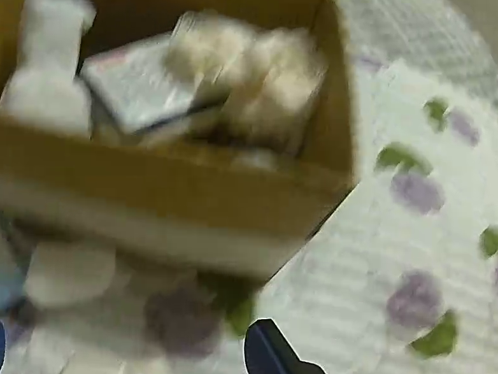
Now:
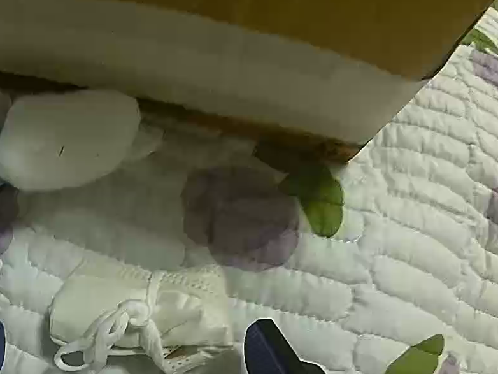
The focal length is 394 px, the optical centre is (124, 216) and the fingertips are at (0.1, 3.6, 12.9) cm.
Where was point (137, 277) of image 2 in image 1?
[112, 361]
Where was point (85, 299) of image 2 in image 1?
out of view
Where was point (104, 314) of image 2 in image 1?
out of view
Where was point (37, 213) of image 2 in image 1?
[49, 317]
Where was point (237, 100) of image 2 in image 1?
[180, 254]
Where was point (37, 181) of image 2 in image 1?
[52, 303]
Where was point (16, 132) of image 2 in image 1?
[38, 271]
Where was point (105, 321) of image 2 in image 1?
out of view
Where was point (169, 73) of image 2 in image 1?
[137, 238]
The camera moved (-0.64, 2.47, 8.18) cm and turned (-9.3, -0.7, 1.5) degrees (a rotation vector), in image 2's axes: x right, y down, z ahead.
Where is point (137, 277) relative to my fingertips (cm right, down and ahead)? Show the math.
Match in image 1: (112, 361)
Lens distortion: small
Corrected for the turn = (112, 361) rotated by (9.3, 0.7, -1.5) degrees = (120, 292)
Disparity in x = 120 - 137 = -17 px
Pixels from centre = 120 - 124 = -4 px
Depth = (focal length * move right - pixels from centre * move ahead) / disparity = (394 * (-0.64) - (-4) * 8.18) / (-17) = (-252.16 - (-32.72)) / (-17) = -219.44 / (-17) = 12.9 cm
Right of the camera = (x - centre x) * depth / focal length = (137 - 124) * 12.9 / 394 = 0.4 cm
Down from the camera = (y - centre y) * depth / focal length = (277 - 216) * 12.9 / 394 = 2.0 cm
Offset = (right, down, depth) - fingertips = (0.4, 2.0, 12.9) - (0.1, 3.6, 12.9) = (0.3, -1.6, 0.0) cm
If I closed now, would that point be between the fingertips? maybe
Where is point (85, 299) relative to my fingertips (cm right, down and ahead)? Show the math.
Match in image 1: out of view, so can't triangulate
Depth by eye: about 12.3 cm
Right of the camera = (x - centre x) * depth / focal length = (85 - 124) * 12.3 / 394 = -1.2 cm
Down from the camera = (y - centre y) * depth / focal length = (299 - 216) * 12.3 / 394 = 2.6 cm
Offset = (right, down, depth) - fingertips = (-1.2, 2.6, 12.3) - (0.1, 3.6, 12.9) = (-1.3, -1.0, -0.6) cm
If I closed now, would that point be between the fingertips? maybe
